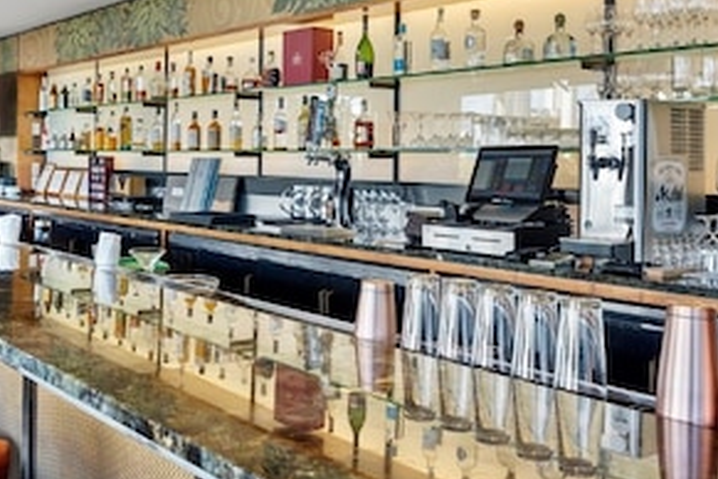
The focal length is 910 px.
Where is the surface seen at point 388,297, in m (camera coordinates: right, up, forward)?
(0.06, -0.11, 1.80)

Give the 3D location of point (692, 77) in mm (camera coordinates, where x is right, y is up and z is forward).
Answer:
(1485, 731, 4135)

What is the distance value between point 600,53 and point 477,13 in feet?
3.14

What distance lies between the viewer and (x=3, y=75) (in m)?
9.67

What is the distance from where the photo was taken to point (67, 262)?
3.08 metres

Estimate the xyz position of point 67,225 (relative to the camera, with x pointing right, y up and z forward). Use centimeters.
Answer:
(-234, 11, 717)

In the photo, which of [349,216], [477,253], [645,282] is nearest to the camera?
[645,282]

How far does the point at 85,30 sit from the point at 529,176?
5.40 m

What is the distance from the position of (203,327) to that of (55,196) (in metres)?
7.16

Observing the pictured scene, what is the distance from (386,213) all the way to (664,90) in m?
1.49

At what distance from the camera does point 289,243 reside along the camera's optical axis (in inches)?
192

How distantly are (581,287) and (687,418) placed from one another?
7.16 ft

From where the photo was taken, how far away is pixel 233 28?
6.31 meters

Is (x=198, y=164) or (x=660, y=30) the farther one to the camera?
(x=198, y=164)

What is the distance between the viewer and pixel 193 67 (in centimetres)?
725

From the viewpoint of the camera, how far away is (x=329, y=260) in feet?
15.1

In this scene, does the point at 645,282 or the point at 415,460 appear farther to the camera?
the point at 645,282

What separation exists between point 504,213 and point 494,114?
953 mm

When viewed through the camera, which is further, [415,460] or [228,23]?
[228,23]

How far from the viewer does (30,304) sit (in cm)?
210

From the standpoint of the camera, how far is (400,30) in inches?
218

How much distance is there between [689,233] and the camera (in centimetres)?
392

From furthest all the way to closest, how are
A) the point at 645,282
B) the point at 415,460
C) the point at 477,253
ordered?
the point at 477,253 → the point at 645,282 → the point at 415,460
